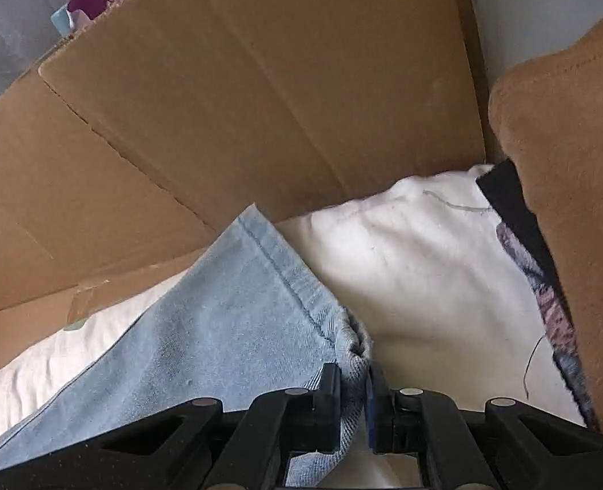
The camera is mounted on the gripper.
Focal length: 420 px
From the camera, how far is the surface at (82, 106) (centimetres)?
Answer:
~23.7 centimetres
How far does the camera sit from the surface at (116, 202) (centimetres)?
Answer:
~33.3 centimetres
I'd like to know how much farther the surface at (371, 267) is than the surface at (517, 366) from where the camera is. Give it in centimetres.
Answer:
~6.5 centimetres
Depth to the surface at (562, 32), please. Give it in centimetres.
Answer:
~20.0 centimetres
